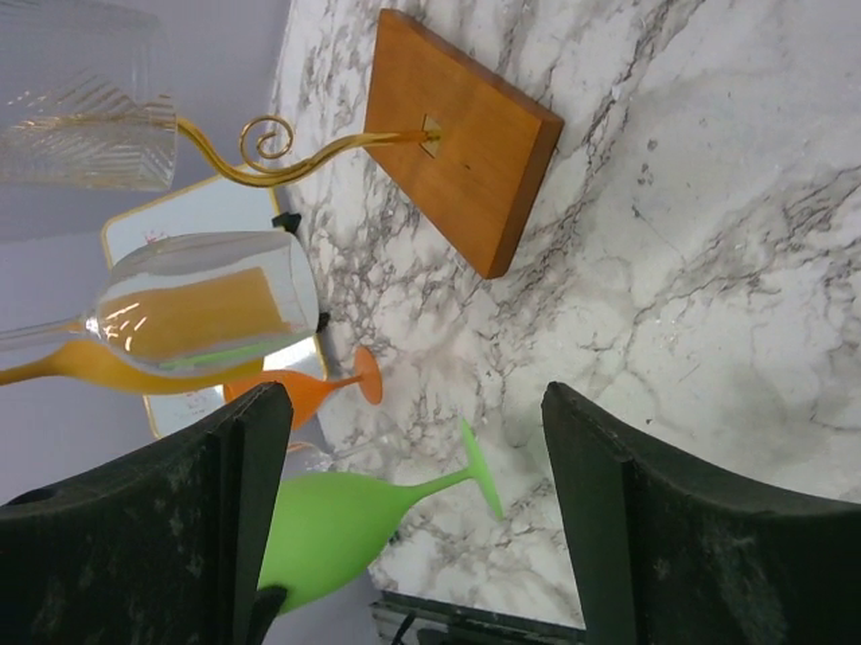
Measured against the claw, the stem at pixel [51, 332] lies left.
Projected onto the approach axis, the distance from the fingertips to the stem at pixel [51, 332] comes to 6.6 cm.
